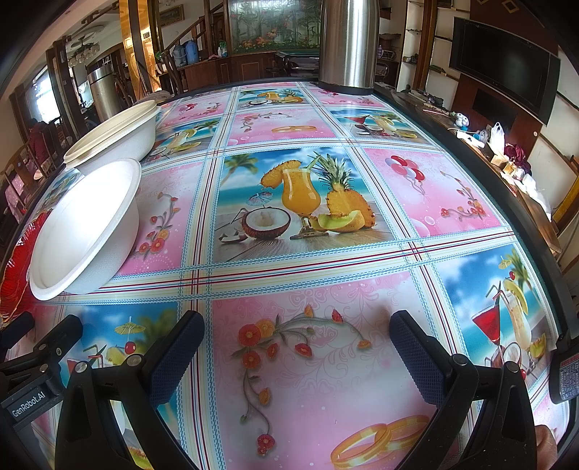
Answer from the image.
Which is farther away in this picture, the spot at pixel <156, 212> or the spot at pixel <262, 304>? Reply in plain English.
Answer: The farther one is the spot at pixel <156, 212>.
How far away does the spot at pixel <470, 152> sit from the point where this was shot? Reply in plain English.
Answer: 245 mm from the camera.
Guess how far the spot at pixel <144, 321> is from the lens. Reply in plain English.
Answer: About 108 mm.
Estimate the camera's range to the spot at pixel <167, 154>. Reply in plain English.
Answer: Close to 220 mm.
